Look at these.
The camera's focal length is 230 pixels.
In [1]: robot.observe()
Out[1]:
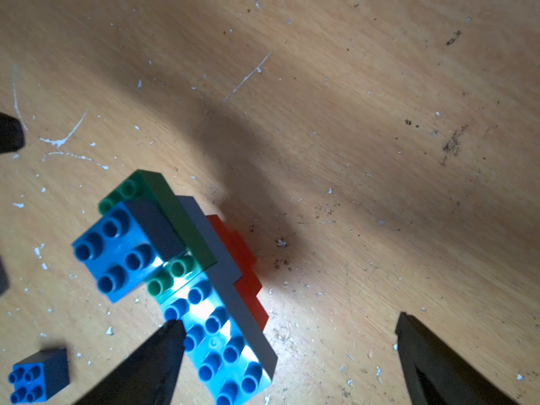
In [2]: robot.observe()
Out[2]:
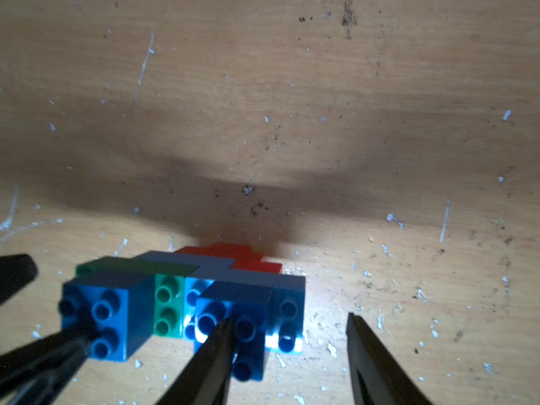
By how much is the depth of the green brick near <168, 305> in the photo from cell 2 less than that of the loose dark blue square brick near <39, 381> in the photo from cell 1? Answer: 3.3 inches
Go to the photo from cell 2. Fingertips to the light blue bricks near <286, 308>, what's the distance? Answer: about 0.4 inches
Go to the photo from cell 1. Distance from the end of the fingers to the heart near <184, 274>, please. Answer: about 2.2 inches
